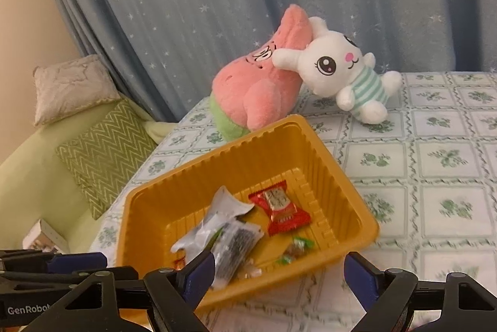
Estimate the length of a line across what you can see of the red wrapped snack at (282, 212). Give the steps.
True span ≈ 5.8 cm
Edges: (268, 187), (292, 230)
Apparent span = √((292 − 268)² + (230 − 187)²) = 49 px
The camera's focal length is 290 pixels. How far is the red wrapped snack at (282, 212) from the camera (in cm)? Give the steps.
Depth = focal length × true span ÷ apparent span = 290 × 5.8 ÷ 49 = 34.3 cm
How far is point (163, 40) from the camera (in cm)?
96.9
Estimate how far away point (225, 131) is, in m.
0.451
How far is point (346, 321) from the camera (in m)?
0.237
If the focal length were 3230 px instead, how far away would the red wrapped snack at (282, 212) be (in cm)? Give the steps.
Depth = focal length × true span ÷ apparent span = 3230 × 5.8 ÷ 49 = 382.3 cm
